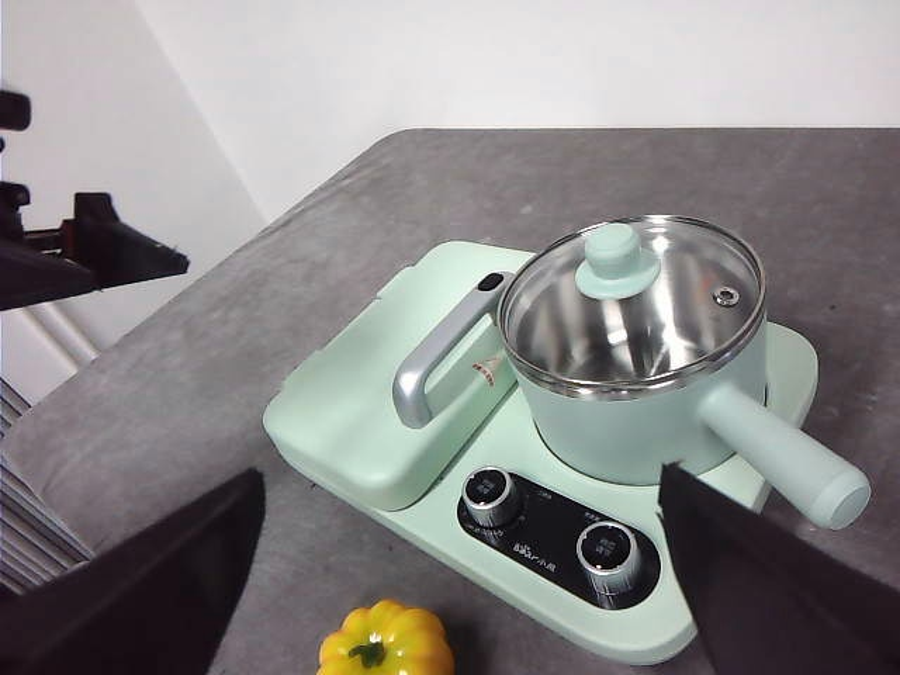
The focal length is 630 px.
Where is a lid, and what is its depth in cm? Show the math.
Pixel: (636, 305)
Edge pixels: (504, 338), (763, 275)
Size in pixels = sqrt((763 - 504)**2 + (338 - 275)**2) = 267 px
True size ~ 15.3 cm
Distance = focal length * true size / size in pixels = 630 * 15.3 / 267 = 36.1 cm
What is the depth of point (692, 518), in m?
0.105
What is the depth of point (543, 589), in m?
0.357
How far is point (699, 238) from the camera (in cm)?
39.8
